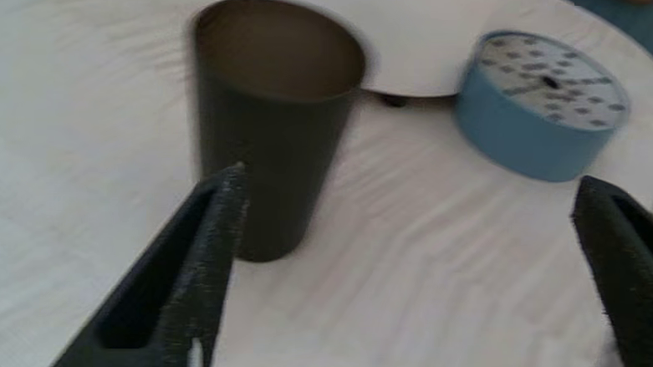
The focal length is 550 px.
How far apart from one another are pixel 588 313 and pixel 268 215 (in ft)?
0.654

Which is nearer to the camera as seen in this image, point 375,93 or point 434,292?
point 434,292

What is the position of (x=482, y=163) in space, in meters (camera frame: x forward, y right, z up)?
(0.393, 0.114, 0.015)

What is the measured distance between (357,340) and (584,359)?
0.427 feet

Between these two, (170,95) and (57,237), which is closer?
(57,237)

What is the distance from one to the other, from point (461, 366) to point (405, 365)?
0.101ft

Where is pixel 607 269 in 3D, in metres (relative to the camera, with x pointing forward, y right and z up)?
(0.110, 0.059, -0.018)

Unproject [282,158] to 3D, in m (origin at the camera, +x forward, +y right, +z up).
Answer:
(0.239, -0.019, 0.011)

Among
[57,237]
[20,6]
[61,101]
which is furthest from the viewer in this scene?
[20,6]

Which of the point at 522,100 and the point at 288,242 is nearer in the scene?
the point at 288,242

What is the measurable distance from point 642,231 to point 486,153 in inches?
11.60

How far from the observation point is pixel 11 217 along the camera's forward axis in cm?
29.2

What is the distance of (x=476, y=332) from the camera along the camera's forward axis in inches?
11.44

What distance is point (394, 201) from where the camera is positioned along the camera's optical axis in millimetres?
350

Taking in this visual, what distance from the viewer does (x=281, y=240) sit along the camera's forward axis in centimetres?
28.9

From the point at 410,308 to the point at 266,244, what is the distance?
0.282 feet

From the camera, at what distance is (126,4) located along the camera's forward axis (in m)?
0.460

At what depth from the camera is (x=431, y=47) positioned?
14.78 inches

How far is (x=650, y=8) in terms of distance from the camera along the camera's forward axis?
118.1 cm

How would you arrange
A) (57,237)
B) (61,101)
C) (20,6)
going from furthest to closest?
1. (20,6)
2. (61,101)
3. (57,237)

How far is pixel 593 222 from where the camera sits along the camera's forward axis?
11.8 cm

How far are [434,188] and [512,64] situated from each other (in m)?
0.120

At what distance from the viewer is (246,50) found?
260 millimetres
